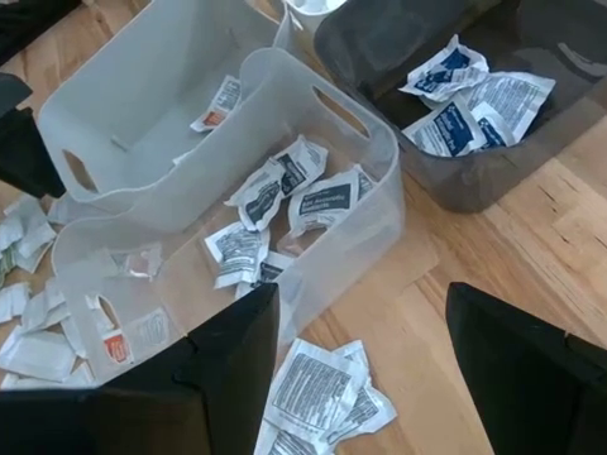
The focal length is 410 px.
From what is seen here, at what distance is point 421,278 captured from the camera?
0.248 m

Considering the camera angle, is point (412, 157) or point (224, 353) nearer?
point (224, 353)

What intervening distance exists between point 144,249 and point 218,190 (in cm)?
7.7

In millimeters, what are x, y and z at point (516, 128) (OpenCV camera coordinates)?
(134, -63, 251)

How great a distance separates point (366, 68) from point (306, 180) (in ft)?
0.315

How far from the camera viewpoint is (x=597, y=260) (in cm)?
21.2

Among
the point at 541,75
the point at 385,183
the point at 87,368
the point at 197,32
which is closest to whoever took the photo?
the point at 385,183

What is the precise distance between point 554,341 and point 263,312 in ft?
0.183

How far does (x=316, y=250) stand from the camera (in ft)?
0.650

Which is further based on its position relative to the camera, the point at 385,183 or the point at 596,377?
the point at 385,183

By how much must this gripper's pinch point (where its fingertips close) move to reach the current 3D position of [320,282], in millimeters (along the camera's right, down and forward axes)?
(-8, 12, 124)

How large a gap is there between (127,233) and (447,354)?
0.233 metres

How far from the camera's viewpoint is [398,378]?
0.230m

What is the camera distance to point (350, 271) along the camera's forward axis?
9.70 inches

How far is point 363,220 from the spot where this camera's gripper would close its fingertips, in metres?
0.105

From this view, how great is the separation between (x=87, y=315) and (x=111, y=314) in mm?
68

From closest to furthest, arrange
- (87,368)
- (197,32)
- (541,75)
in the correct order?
1. (541,75)
2. (87,368)
3. (197,32)

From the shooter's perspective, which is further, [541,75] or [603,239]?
[541,75]

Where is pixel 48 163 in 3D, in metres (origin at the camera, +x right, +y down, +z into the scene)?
(-0.210, -0.053, 0.353)

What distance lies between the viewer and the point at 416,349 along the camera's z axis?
23.3 cm

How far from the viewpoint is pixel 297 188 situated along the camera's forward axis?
297 mm

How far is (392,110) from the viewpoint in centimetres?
30.0

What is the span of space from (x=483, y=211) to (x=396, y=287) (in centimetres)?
7.2

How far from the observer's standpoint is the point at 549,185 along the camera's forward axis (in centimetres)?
23.8

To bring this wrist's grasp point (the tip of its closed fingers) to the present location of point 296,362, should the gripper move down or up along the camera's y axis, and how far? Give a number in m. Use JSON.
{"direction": "down", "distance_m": 0.064}

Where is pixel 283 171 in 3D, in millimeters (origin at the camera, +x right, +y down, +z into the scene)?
(-14, -42, 309)

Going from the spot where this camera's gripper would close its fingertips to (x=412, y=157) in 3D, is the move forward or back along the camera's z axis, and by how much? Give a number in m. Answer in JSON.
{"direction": "forward", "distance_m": 0.108}
